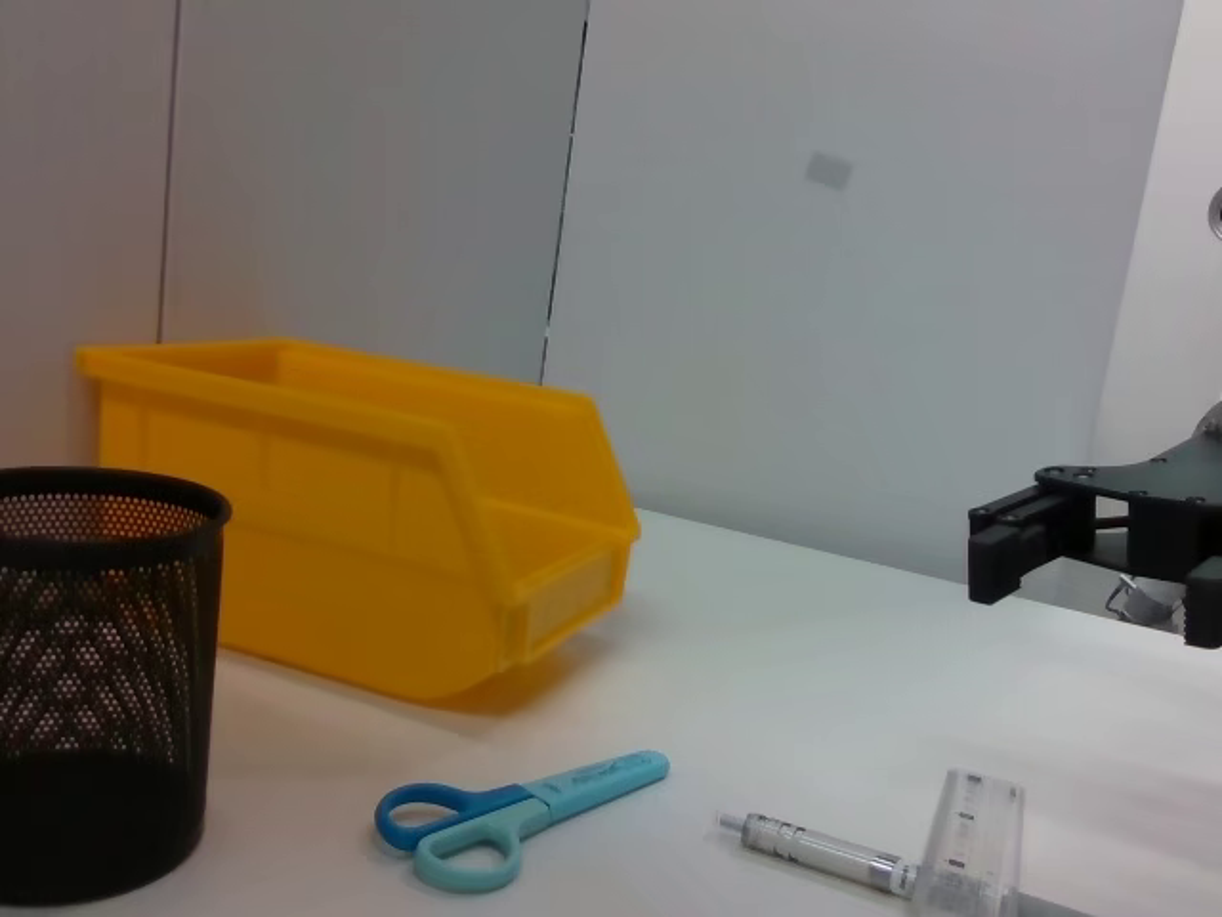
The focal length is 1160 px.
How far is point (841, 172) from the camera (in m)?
0.816
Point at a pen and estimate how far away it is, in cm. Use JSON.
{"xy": [821, 845], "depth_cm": 39.1}
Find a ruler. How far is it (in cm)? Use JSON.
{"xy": [965, 841], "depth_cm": 42.4}
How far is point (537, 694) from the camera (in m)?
0.503
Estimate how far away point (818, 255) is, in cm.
82.9
